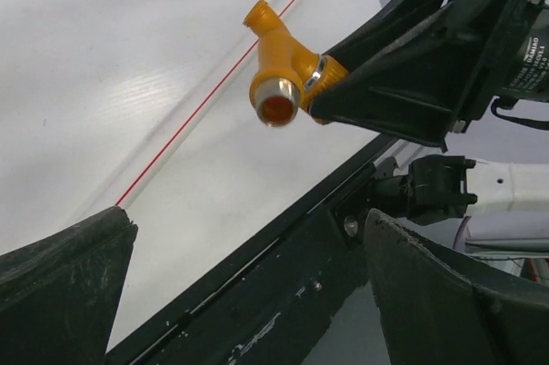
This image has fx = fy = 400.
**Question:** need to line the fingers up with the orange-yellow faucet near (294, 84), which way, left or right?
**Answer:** The answer is right.

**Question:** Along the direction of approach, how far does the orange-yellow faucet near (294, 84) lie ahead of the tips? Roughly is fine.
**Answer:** Estimated 3 in.

